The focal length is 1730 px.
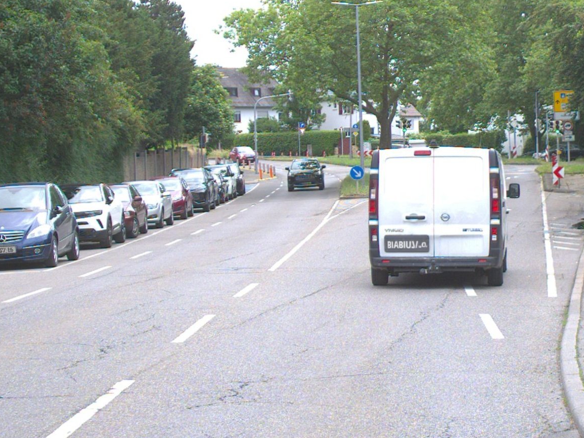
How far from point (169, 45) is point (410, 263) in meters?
54.8

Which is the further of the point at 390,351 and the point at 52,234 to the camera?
the point at 52,234

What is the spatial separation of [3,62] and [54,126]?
216cm

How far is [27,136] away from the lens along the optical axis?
4331 centimetres

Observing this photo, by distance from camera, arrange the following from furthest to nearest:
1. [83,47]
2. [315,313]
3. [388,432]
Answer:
[83,47] → [315,313] → [388,432]

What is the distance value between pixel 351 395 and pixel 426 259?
1111cm

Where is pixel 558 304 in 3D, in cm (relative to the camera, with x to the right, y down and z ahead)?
(317, 101, 2052)

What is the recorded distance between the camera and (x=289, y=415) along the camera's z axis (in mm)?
10717

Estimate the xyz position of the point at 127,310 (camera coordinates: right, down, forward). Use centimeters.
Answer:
(-184, 101, 1949)

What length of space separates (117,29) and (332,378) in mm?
43148

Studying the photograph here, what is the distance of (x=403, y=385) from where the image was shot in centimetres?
1238

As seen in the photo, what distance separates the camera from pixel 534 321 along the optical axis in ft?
59.9

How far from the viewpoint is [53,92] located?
4339 centimetres

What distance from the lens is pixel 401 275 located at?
2361 cm

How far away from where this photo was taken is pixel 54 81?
43144 millimetres

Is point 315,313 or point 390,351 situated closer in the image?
point 390,351

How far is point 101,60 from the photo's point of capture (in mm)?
46074

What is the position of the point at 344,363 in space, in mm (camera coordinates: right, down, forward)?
(413, 1137, 13760)

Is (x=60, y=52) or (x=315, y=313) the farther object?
(x=60, y=52)

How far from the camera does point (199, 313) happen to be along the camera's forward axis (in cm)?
1847

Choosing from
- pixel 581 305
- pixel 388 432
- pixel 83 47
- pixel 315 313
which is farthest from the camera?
pixel 83 47

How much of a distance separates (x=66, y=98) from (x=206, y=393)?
113 ft

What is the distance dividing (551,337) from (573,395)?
4.34 m
